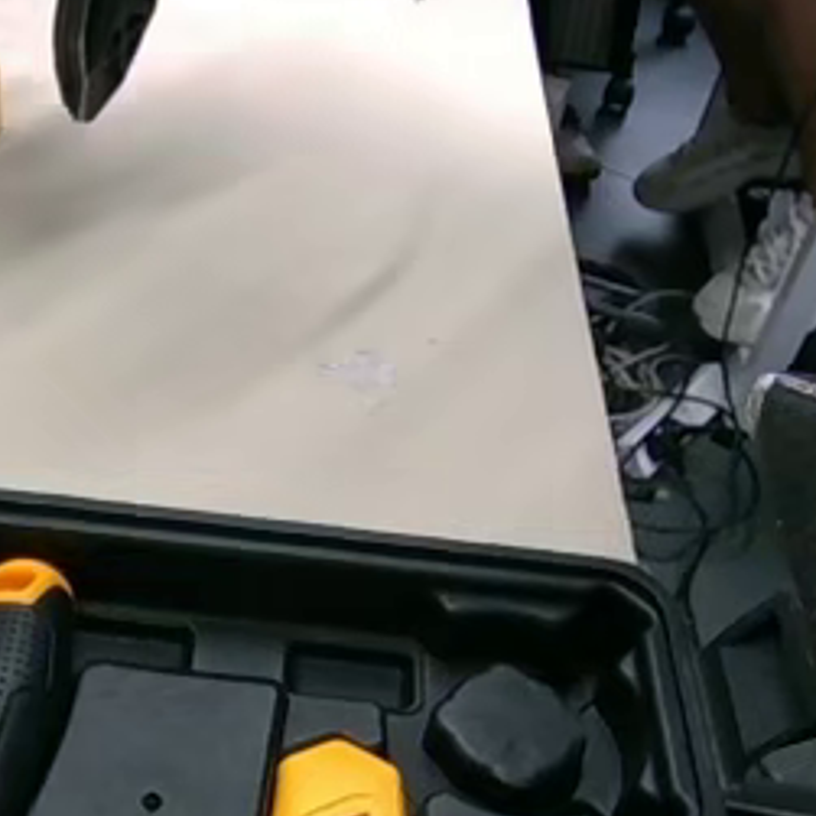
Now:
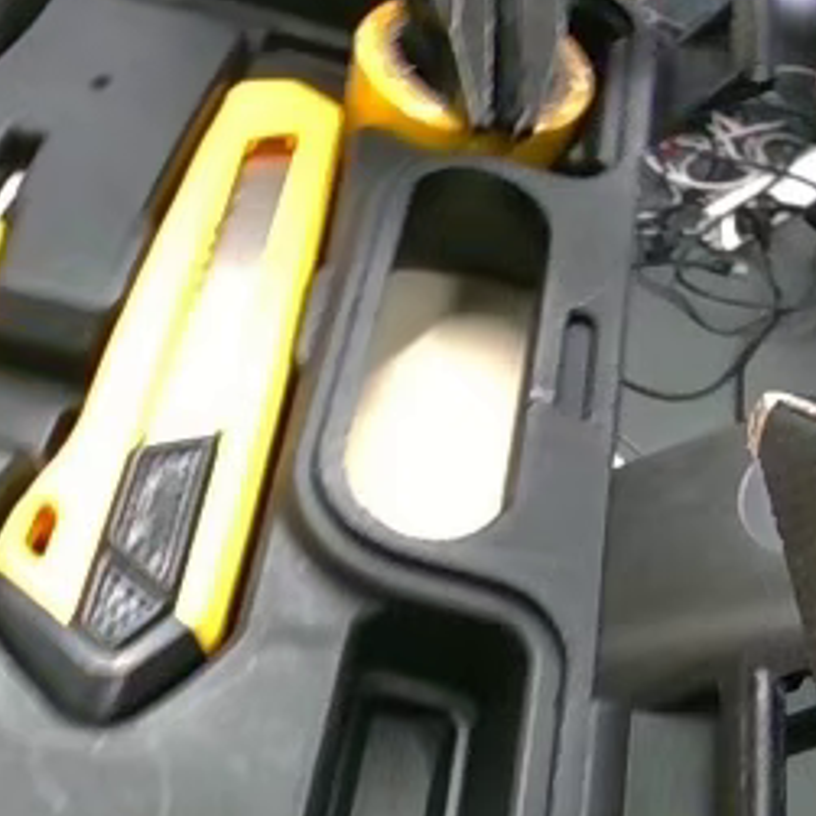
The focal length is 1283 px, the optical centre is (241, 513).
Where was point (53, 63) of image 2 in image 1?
[98, 786]
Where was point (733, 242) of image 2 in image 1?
[649, 469]
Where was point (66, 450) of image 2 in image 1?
out of view
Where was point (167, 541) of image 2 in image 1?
out of view
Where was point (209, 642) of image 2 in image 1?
out of view
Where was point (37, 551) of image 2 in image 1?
out of view
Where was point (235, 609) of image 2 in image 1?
out of view
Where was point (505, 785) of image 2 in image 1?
out of view
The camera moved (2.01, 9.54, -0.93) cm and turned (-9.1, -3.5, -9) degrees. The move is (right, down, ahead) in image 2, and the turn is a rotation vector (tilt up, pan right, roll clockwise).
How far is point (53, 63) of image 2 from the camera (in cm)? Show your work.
Same point in image 1: (98, 786)
Lens distortion: small
With the camera's turn undone = (98, 786) rotated by (9.1, 3.5, 9) degrees = (155, 559)
Shift in y = 559 - 63 = 496 px
Pixels from centre = 559 - 513 = 46 px
Depth = (focal length * move down - pixels from centre * move ahead) / shift = (1283 * 9.54 - 46 * (-0.93)) / 496 = (12239.82 - (-42.78)) / 496 = 12282.6 / 496 = 24.8 cm
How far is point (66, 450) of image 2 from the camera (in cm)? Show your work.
Same point in image 1: out of view, so can't triangulate
Depth by eye: about 20.1 cm
